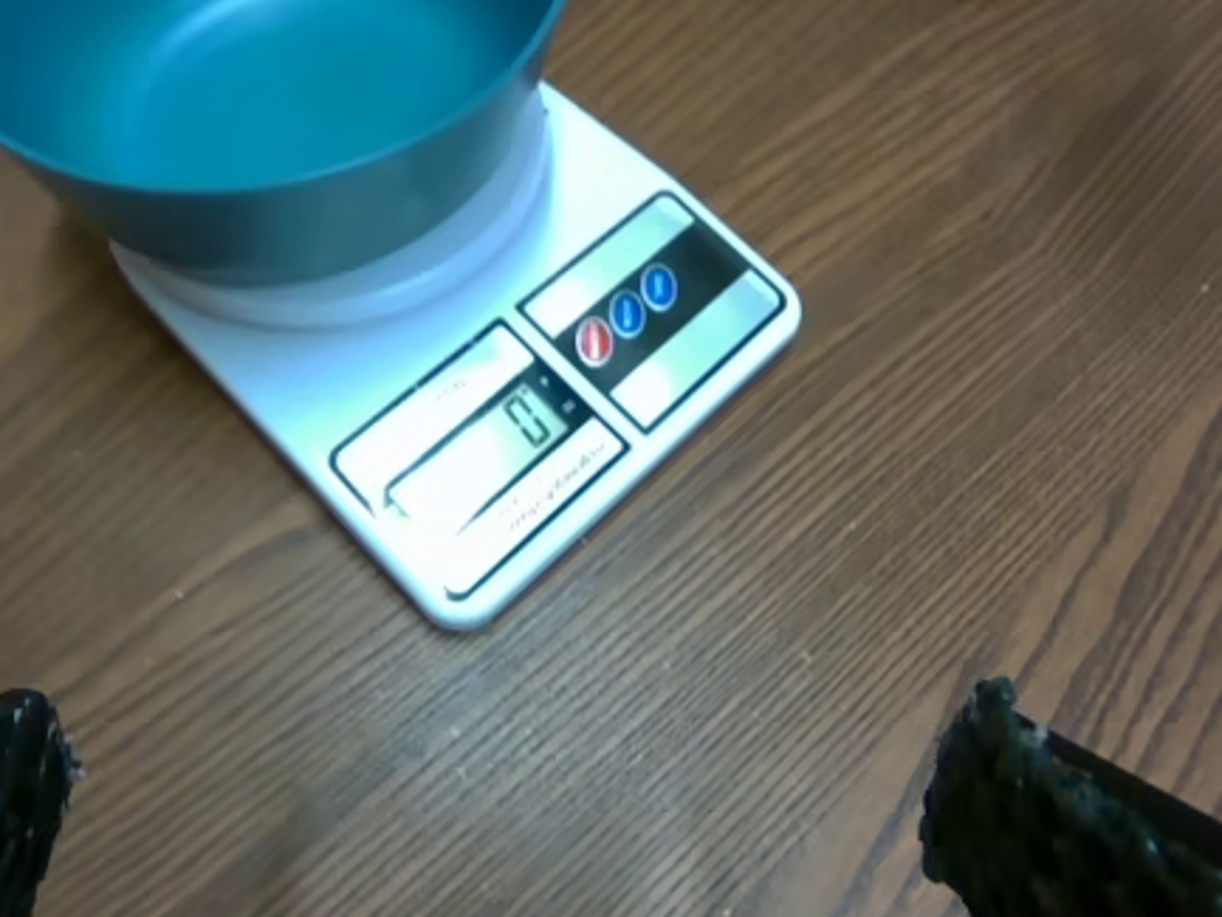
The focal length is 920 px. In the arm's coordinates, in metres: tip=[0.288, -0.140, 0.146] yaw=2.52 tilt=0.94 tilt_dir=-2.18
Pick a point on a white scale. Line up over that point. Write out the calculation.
White scale: pixel (475, 379)
Where the gripper would land: (517, 838)
Gap right in the image ≈ -0.013 m
Gap up in the image ≈ 0.121 m
Image right, in the arm's axes = (cos(yaw), sin(yaw)) = (cos(2.52), sin(2.52)) = (-0.813, 0.582)
Image up, in the arm's axes = (-sin(yaw), cos(yaw)) = (-0.582, -0.813)
Move = gap right × image right + gap up × image up = -0.013 × (-0.813, 0.582) + 0.121 × (-0.582, -0.813) = (-0.060, -0.106) m
New position = tip + move = (0.288, -0.140) + (-0.060, -0.106) = (0.228, -0.246) m
Distance to move = √((-0.060)² + (-0.106)²) = 0.122 m
Lined up before the move (within 0.02 m)? 0.122 ≥ 0.02, so no
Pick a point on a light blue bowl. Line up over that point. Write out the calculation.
Light blue bowl: pixel (249, 74)
Where the gripper would land: (517, 838)
Gap right in the image ≈ -0.087 m
Gap up in the image ≈ 0.221 m
Image right, in the arm's axes = (cos(yaw), sin(yaw)) = (cos(2.52), sin(2.52)) = (-0.813, 0.582)
Image up, in the arm's axes = (-sin(yaw), cos(yaw)) = (-0.582, -0.813)
Move = gap right × image right + gap up × image up = -0.087 × (-0.813, 0.582) + 0.221 × (-0.582, -0.813) = (-0.058, -0.230) m
New position = tip + move = (0.288, -0.140) + (-0.058, -0.230) = (0.230, -0.370) m
Distance to move = √((-0.058)² + (-0.230)²) = 0.237 m
Lined up before the move (within 0.02 m)? 0.237 ≥ 0.02, so no
